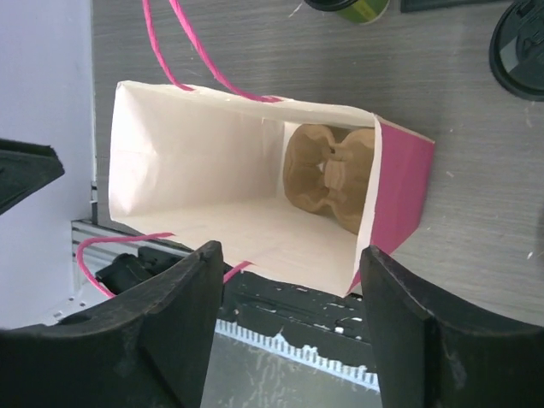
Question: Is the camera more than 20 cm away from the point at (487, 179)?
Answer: Yes

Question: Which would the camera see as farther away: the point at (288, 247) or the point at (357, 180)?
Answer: The point at (357, 180)

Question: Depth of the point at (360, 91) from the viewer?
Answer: 46.7 cm

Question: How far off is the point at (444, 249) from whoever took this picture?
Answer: 43.7 cm

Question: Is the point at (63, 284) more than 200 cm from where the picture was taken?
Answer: No

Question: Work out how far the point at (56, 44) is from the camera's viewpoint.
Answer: 73.1 cm

